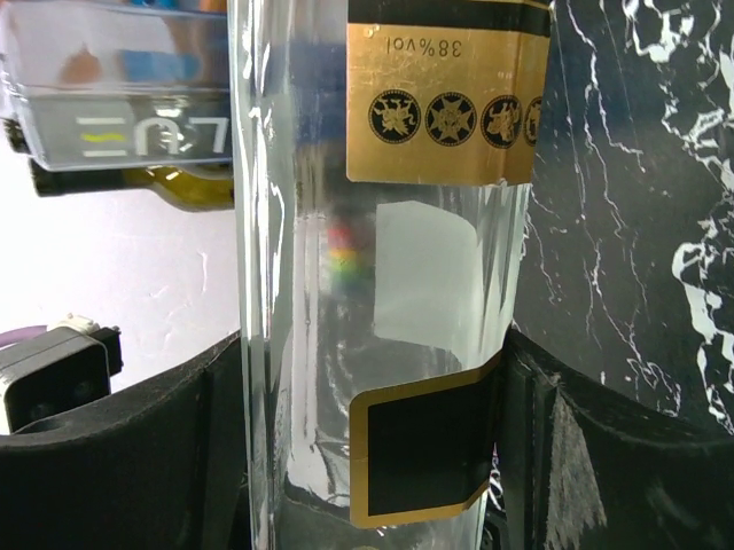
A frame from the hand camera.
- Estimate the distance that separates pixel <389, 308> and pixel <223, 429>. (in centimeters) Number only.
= 4.3
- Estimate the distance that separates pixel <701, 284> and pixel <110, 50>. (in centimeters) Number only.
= 30.3
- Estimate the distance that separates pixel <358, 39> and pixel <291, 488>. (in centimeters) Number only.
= 10.0
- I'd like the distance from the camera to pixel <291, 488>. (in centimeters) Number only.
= 12.0
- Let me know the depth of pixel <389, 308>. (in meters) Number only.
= 0.105
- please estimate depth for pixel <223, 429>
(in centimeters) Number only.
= 10.7
